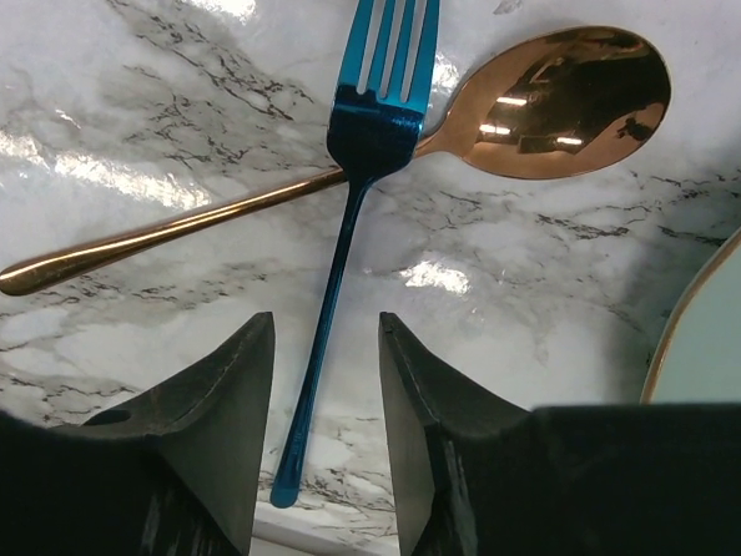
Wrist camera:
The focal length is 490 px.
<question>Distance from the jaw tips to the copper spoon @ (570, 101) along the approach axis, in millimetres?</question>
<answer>approximately 25 millimetres</answer>
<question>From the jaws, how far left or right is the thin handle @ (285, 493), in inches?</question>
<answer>0.8 inches to the left</answer>
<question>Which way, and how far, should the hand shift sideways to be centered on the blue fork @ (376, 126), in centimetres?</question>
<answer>1.4 centimetres to the right</answer>
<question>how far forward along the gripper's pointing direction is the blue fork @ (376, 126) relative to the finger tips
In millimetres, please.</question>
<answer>approximately 27 millimetres</answer>
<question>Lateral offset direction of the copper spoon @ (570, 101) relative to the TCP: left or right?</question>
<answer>right</answer>
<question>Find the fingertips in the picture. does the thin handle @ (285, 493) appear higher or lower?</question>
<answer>lower</answer>
